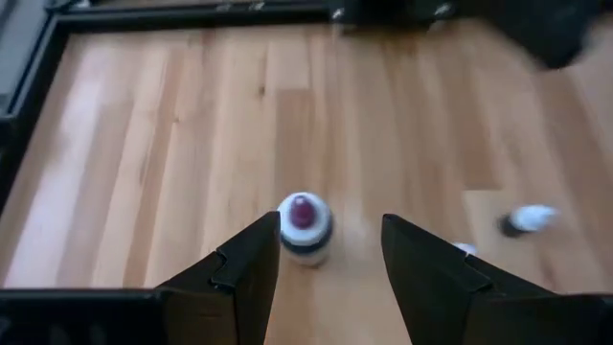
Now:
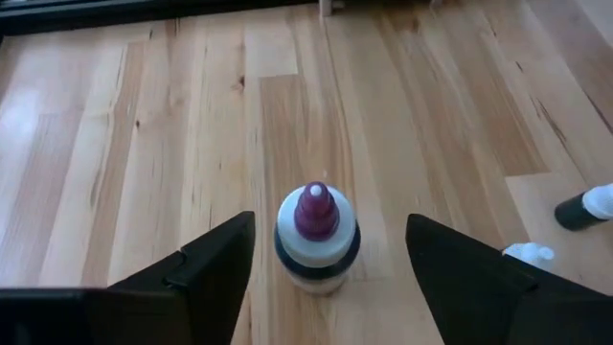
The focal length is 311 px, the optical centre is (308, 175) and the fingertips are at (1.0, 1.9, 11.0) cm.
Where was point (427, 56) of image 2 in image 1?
[419, 80]
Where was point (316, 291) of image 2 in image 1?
[303, 263]
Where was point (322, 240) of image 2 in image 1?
[306, 228]
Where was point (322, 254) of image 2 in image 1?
[307, 237]
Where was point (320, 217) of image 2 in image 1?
[305, 217]
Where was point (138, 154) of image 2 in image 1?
[176, 146]
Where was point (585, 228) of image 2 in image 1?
[519, 237]
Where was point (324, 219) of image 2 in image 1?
[309, 218]
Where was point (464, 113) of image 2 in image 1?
[441, 134]
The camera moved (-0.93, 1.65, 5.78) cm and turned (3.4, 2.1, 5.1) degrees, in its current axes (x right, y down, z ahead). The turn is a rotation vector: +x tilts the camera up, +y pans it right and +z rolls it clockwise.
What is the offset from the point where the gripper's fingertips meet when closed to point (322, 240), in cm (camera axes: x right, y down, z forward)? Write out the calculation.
Same point in image 1: (306, 228)
Lens distortion: small
With the camera's turn undone = (306, 228) rotated by (-3.4, -2.1, -5.1) degrees = (300, 248)
Disparity in x = 300 - 322 = -22 px
Pixels from centre = 300 - 308 = -8 px
Depth = (focal length * move right - pixels from centre * move ahead) / disparity = (311 * (-0.93) - (-8) * 5.78) / (-22) = (-289.23 - (-46.24)) / (-22) = -242.99 / (-22) = 11.0 cm
Right of the camera = (x - centre x) * depth / focal length = (322 - 308) * 11.0 / 311 = 0.5 cm
Down from the camera = (y - centre y) * depth / focal length = (240 - 175) * 11.0 / 311 = 2.3 cm
From the fingertips = (right, down, depth) - fingertips = (0.5, 2.3, 11.0) - (1.0, 1.9, 11.0) = (-0.5, 0.4, 0.0) cm
Between the fingers? yes
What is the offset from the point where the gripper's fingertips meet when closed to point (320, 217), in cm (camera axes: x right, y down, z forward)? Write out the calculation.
Same point in image 1: (305, 217)
Lens distortion: small
With the camera's turn undone = (305, 217) rotated by (-3.4, -2.1, -5.1) degrees = (298, 237)
Disparity in x = 298 - 320 = -22 px
Pixels from centre = 298 - 308 = -10 px
Depth = (focal length * move right - pixels from centre * move ahead) / disparity = (311 * (-0.93) - (-10) * 5.78) / (-22) = (-289.23 - (-57.8)) / (-22) = -231.43 / (-22) = 10.5 cm
Right of the camera = (x - centre x) * depth / focal length = (320 - 308) * 10.5 / 311 = 0.4 cm
Down from the camera = (y - centre y) * depth / focal length = (217 - 175) * 10.5 / 311 = 1.4 cm
From the fingertips = (right, down, depth) - fingertips = (0.4, 1.4, 10.5) - (1.0, 1.9, 11.0) = (-0.6, -0.5, -0.5) cm
Between the fingers? yes
